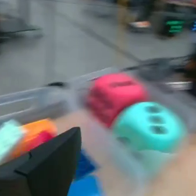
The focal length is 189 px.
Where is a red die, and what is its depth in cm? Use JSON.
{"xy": [114, 97], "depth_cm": 30.4}
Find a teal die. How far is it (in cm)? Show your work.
Position in the image: (149, 127)
Edges: (124, 110), (176, 147)
Size in the image = sqrt((176 - 124)**2 + (147 - 110)**2) = 64 px
True size ~ 8.8 cm
Distance from the camera = focal length * true size / size in the image = 189 * 8.8 / 64 = 26.0 cm
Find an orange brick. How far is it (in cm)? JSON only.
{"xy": [33, 135], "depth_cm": 26.5}
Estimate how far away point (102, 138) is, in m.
0.255
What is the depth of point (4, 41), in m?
2.343
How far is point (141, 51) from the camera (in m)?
3.262
